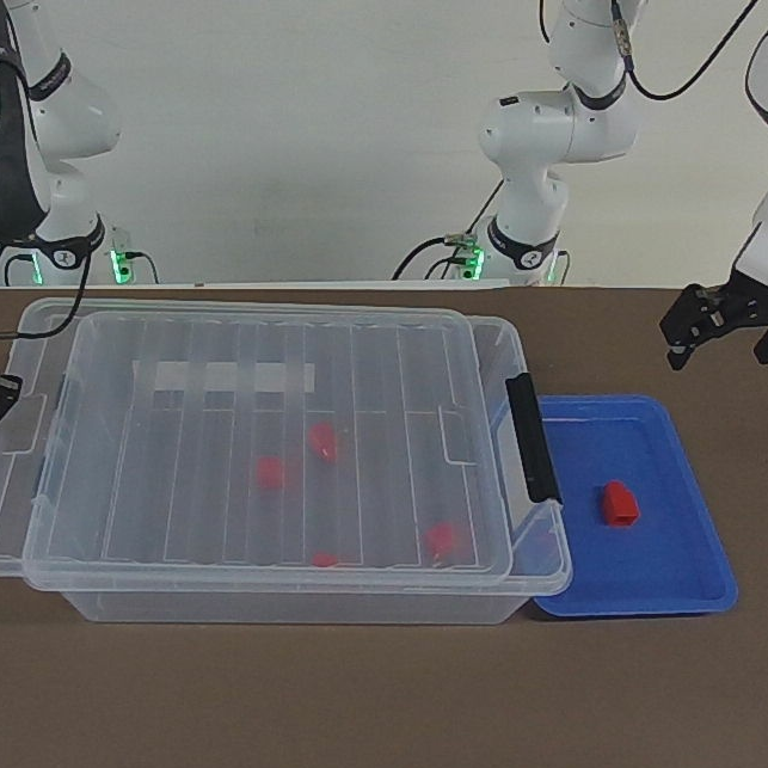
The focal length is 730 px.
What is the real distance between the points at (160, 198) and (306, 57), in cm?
50.4
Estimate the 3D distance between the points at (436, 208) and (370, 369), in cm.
112.4
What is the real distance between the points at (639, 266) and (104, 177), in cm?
146.5
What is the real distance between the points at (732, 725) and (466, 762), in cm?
31.5
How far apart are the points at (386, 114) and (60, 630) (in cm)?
133.1
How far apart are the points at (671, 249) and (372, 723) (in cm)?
174.2
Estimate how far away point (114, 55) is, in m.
1.54
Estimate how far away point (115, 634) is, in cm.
89.6
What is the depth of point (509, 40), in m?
1.54
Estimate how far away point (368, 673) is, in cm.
87.5
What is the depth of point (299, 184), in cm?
181.7
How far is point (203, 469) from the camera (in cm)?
82.7
